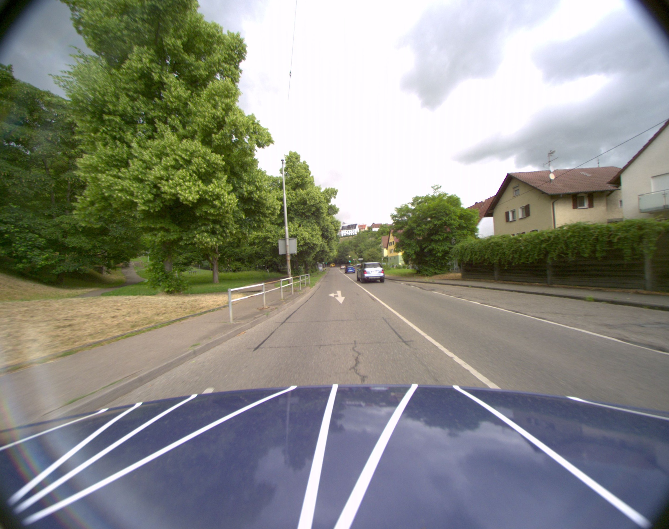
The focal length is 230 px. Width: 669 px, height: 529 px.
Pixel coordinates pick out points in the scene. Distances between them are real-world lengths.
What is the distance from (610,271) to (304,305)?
11.4 metres

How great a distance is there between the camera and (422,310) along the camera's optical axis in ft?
26.9

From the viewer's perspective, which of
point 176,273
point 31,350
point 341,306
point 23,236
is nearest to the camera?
point 31,350

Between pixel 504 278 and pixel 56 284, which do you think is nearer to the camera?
pixel 504 278

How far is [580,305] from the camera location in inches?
296

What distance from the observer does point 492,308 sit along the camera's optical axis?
26.6 ft

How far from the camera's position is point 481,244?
14.4 meters

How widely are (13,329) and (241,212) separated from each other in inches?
277

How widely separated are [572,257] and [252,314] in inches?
499

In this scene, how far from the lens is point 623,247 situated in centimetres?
773

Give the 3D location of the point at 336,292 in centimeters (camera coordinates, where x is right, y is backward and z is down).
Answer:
(4, -1500, 159)

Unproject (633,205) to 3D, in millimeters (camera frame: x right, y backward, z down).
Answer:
(20103, -15855, -4171)

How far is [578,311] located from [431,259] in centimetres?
1251

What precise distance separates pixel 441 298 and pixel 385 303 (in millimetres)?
2995

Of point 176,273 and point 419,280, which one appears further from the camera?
point 419,280

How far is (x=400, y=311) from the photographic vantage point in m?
8.13

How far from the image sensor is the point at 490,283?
13.4 meters

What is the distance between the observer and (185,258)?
24.2 m

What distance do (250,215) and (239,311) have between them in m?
4.95

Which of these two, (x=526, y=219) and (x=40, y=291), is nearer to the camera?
(x=40, y=291)

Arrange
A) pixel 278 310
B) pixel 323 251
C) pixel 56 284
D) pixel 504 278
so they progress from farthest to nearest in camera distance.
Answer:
pixel 323 251
pixel 56 284
pixel 504 278
pixel 278 310

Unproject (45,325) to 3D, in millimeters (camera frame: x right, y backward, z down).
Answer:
(-7379, -5972, 1475)

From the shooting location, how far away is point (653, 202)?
14269 millimetres
